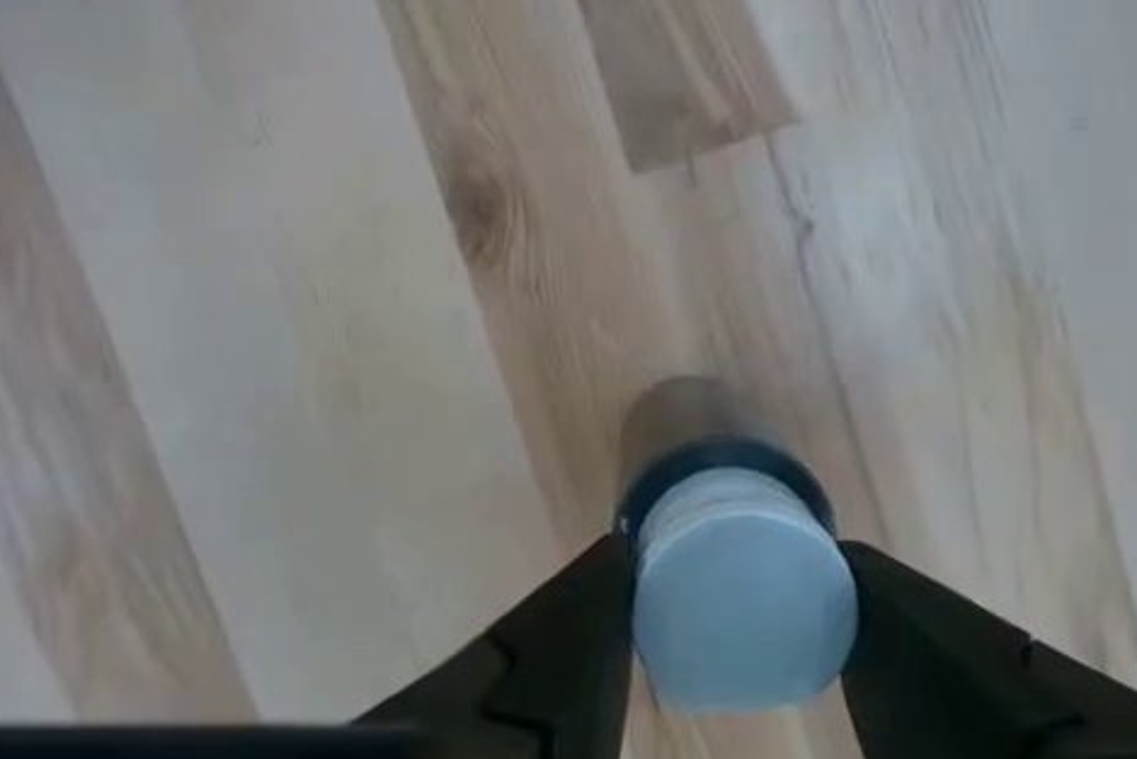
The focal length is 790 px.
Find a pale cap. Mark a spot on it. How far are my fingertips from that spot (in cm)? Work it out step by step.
Where the fingertips would meet: at (742, 572), depth ~ 10.9 cm
Pale cap: at (735, 597), depth ~ 9.1 cm
Ahead = object depth - fingertip depth = 9.1 - 10.9 = -1.8 cm
Right of the fingertips ~ -0.3 cm
Down from the fingertips ~ 0.0 cm
Distance = sqrt(ahead**2 + right**2 + down**2) = sqrt((-1.8)**2 + (-0.3)**2 + 0.0**2) = 1.8 cm
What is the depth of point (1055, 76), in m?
0.179
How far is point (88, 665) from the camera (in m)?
0.198
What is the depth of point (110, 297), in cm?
18.7
